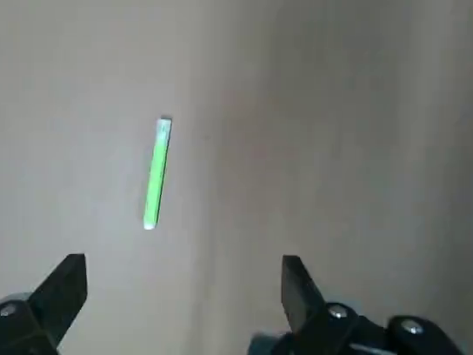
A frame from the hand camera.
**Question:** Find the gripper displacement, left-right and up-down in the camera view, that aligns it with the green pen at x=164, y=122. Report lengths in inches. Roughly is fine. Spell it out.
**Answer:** two inches to the left and two inches up

